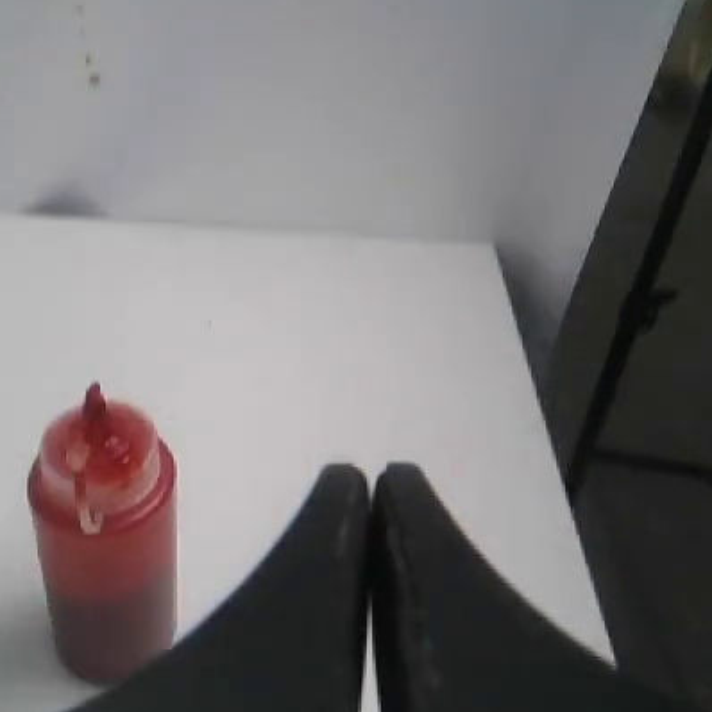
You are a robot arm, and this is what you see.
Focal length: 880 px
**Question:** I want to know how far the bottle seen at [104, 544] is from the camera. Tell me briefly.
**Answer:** Relative to the camera, the bottle seen at [104, 544] sits at a depth of 16.6 in.

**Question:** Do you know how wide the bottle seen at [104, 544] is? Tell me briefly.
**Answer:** A gripper closing on the bottle seen at [104, 544] needs an opening of about 2.7 in.

